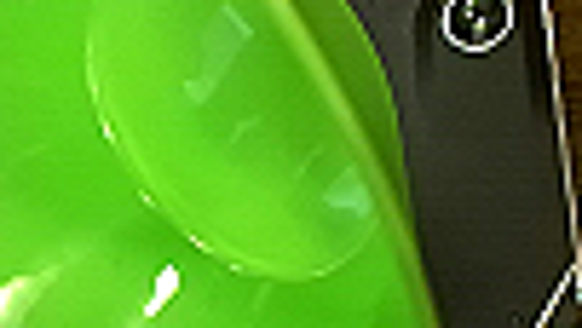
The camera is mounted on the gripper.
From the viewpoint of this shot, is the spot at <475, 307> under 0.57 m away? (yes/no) yes
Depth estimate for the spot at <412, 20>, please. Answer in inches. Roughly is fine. around 18 in
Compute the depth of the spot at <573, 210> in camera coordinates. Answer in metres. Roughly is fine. around 0.39 m
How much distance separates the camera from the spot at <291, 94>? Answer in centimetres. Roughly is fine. around 17 cm
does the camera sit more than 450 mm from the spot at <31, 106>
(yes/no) no
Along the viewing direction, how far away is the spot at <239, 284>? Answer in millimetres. around 189 mm
